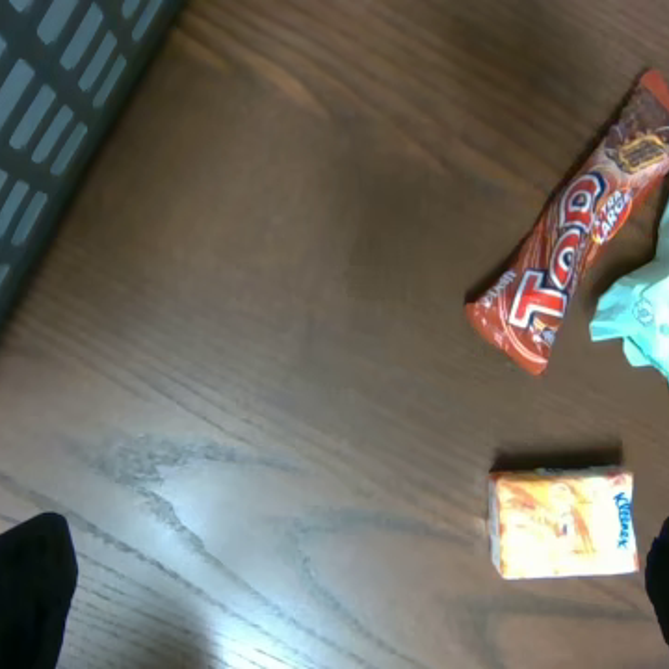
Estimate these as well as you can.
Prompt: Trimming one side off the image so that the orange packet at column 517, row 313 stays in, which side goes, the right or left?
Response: left

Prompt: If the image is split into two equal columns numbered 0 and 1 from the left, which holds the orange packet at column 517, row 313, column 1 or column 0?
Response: column 1

